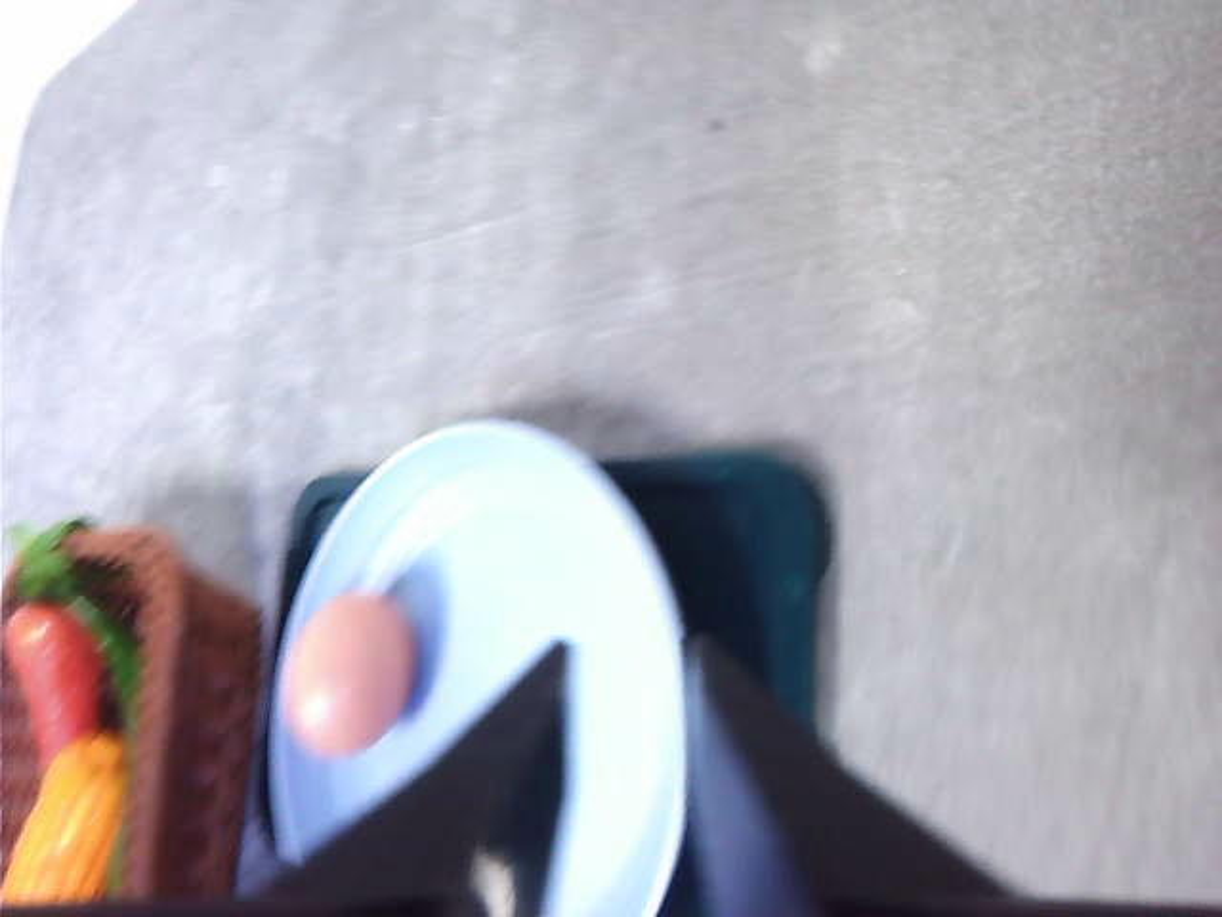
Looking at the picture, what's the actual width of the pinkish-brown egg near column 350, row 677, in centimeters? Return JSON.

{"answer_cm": 4.5}

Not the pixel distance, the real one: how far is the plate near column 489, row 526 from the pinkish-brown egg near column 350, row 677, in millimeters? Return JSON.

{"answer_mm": 74}

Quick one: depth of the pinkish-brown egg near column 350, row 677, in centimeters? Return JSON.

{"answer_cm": 31.4}

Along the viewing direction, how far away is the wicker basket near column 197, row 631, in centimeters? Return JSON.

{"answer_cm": 37.4}

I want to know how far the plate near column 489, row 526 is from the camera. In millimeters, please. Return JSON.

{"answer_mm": 318}

